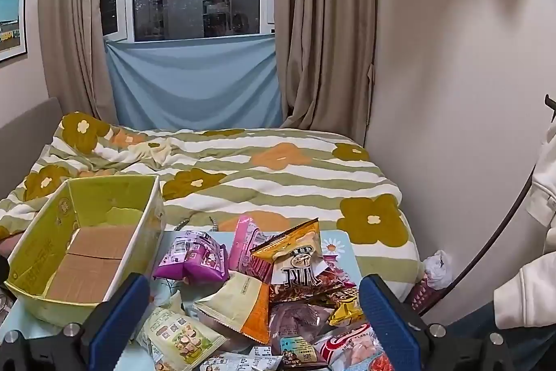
If the purple bag at (x=194, y=257) swapped spots with whatever lies at the centre of the frame, would the purple bag at (x=194, y=257) head right or left?
right
Sharing only one half of the picture, left or right, which half would mostly show the purple bag at (x=194, y=257)?
left
